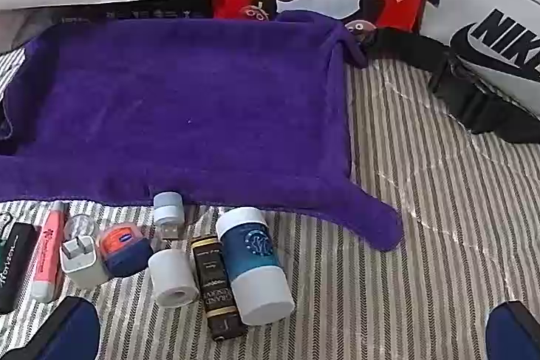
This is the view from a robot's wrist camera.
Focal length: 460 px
Using the purple towel located at (173, 113) as the origin, is the white roll up or down along the image's vertical axis? down
How do I get the dark box located at (219, 287) to the location of the white roll located at (173, 277)? Answer in camera directions: left/right, up/down, forward/back. Report lengths in mm. left 28 millimeters; up 9 millimeters; back 14 millimeters
To get the purple towel located at (173, 113) over to the white charger plug, would it have to go right or left in the image? left
In the wrist camera image, does the orange-blue tin located at (123, 248) need to be moved right or left to be at the dark box located at (219, 287)? right
With respect to the picture, does the purple towel located at (173, 113) head down or up to reach the orange-blue tin located at (123, 248)? down
To get to the blue-white bottle in this view, which way must the white roll slide, left or right? right
